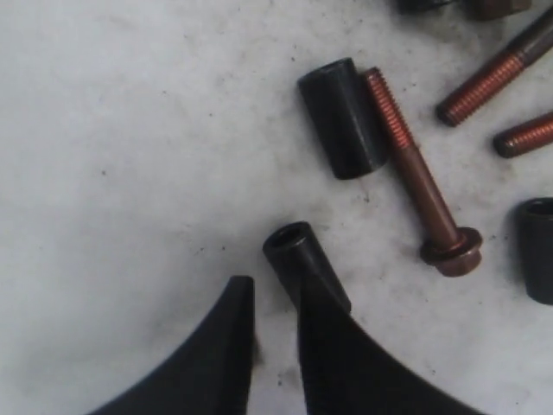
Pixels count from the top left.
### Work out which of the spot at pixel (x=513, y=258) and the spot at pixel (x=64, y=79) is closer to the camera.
The spot at pixel (x=64, y=79)

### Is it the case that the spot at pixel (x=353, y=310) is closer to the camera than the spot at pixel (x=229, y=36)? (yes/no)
No

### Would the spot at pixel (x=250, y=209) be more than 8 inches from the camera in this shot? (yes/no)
No

